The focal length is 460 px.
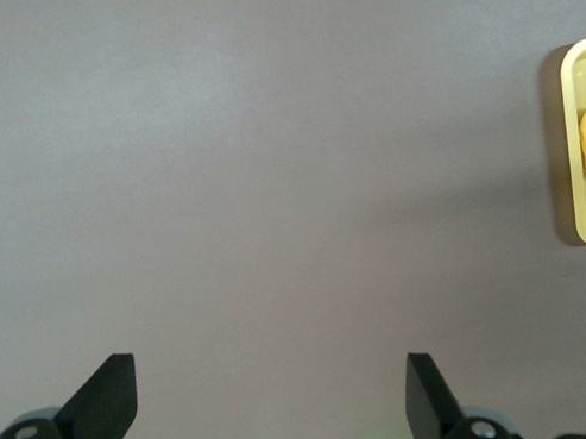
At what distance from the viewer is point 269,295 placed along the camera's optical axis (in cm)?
63.9

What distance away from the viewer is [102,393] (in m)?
0.128

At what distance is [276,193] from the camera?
2.001ft

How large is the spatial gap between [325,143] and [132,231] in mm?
287

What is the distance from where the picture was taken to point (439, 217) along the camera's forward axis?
60.4cm

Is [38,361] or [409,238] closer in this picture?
[409,238]

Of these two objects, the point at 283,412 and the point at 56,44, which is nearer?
the point at 56,44

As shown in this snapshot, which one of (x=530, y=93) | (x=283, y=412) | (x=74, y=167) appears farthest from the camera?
(x=283, y=412)

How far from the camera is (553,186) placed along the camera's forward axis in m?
0.587

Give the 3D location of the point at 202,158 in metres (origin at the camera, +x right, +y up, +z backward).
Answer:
(-0.119, 0.080, -0.606)

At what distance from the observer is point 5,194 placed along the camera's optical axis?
62.8 cm

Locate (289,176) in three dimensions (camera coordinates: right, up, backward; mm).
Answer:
(-5, 56, -605)

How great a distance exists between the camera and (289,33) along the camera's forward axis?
22.35 inches

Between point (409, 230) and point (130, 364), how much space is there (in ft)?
1.659

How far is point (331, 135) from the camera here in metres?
0.591

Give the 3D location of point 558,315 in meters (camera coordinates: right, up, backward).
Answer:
(0.362, -0.131, -0.622)

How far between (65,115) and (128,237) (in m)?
0.179

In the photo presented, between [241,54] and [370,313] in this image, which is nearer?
[241,54]

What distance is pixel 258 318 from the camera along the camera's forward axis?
2.119 ft

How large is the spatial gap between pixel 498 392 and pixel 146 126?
1.991 ft

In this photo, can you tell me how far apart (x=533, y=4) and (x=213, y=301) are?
0.559 metres

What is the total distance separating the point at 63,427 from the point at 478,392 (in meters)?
0.652

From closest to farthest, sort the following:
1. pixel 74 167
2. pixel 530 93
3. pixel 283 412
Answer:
pixel 530 93, pixel 74 167, pixel 283 412
